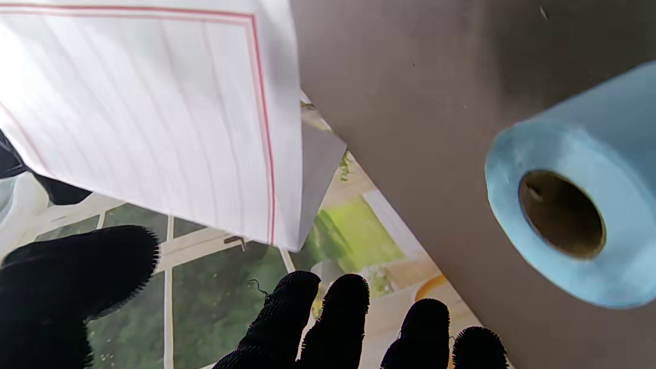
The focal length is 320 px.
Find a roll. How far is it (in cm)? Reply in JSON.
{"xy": [588, 187], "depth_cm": 11.8}
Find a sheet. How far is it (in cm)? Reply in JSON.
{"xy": [151, 116], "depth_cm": 15.9}
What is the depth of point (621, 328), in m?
0.209
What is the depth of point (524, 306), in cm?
31.1
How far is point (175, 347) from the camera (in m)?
0.475
